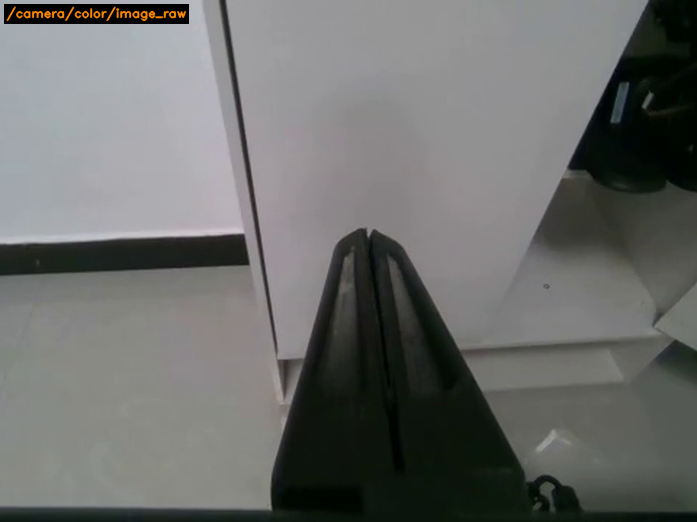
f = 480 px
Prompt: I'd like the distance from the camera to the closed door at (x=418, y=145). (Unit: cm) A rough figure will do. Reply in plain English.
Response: Somewhere near 32 cm.

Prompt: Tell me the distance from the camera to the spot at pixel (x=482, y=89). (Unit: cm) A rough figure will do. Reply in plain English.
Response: It's about 29 cm away.

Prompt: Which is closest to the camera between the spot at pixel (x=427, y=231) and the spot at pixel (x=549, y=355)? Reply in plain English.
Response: The spot at pixel (x=427, y=231) is closer.

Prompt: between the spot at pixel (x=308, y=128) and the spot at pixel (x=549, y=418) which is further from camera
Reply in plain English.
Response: Looks like the spot at pixel (x=549, y=418).

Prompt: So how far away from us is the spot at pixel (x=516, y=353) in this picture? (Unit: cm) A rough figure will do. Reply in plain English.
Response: It's 64 cm away.

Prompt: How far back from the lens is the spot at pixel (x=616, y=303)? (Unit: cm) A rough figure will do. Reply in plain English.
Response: I'd say 57 cm.

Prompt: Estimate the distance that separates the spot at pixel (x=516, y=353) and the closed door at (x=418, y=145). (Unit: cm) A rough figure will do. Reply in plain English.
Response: Approximately 42 cm.

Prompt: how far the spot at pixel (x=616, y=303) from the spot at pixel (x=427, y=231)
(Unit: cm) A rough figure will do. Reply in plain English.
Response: It comes to 32 cm.

